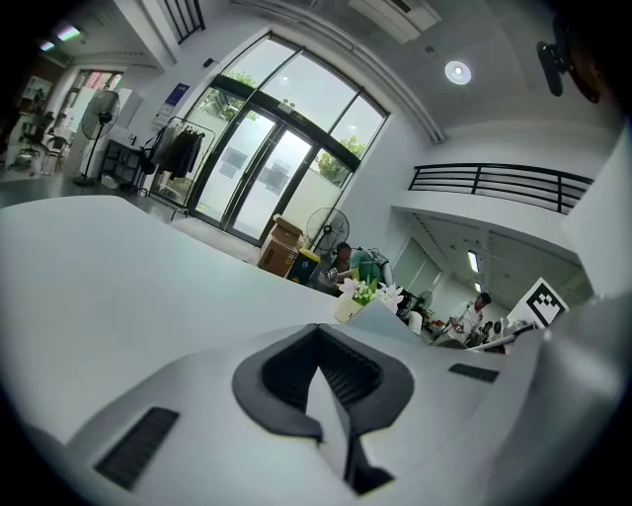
Identify whichever of the point at x=244, y=151 and the point at x=275, y=300 lies farther from the camera.
The point at x=244, y=151

How far off is the point at x=299, y=199 from whoever took this picture? Report lengths in cm. No need to be exact. Don't use digits.
Two hundred eighty-eight centimetres

The point at x=192, y=179 is how far from the camera? Report lengths in cm. No need to be exact. Don't use digits.
Two hundred six centimetres

